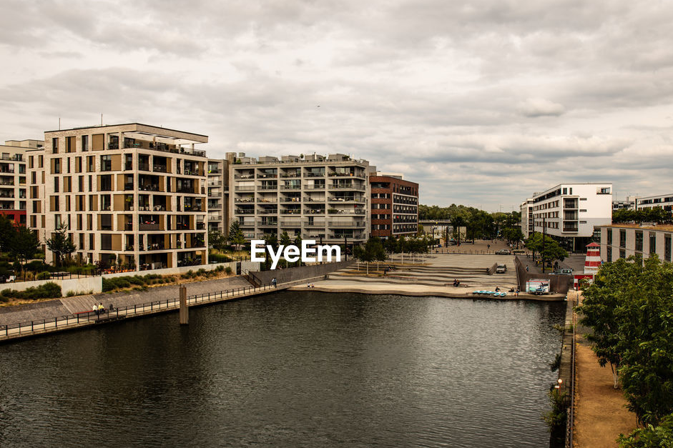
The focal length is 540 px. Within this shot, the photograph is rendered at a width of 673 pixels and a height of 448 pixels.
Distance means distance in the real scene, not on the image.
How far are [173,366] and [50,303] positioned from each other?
24830 mm

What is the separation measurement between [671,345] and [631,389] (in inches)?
114

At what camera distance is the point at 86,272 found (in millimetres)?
71289

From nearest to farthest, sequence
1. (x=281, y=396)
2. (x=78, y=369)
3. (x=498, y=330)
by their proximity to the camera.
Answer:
1. (x=281, y=396)
2. (x=78, y=369)
3. (x=498, y=330)

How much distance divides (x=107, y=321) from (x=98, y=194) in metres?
28.0

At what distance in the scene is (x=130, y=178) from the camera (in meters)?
79.4

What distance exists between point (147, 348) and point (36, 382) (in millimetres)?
11477

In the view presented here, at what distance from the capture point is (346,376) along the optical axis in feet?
129

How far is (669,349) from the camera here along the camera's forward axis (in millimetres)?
18386

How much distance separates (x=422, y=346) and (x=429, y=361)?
510 centimetres

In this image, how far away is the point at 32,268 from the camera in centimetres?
7183

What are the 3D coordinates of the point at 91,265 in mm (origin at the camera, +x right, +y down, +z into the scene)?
(-32472, 5657, 73919)

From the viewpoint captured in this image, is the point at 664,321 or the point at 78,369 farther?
the point at 78,369

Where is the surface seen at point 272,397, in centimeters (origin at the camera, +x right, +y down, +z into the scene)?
(-416, 1133, 3497)

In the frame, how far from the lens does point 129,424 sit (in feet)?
102

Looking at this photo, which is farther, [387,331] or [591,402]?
[387,331]

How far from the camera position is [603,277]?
115 feet

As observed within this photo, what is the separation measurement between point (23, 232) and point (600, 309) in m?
75.3

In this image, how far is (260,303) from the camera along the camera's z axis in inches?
2964

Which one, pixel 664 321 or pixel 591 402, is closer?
pixel 664 321

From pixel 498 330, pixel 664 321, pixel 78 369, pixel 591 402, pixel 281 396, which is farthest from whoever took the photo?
pixel 498 330

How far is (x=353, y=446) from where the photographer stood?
2748 cm

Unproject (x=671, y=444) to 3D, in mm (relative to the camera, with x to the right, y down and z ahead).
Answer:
(7853, 5186, 12050)
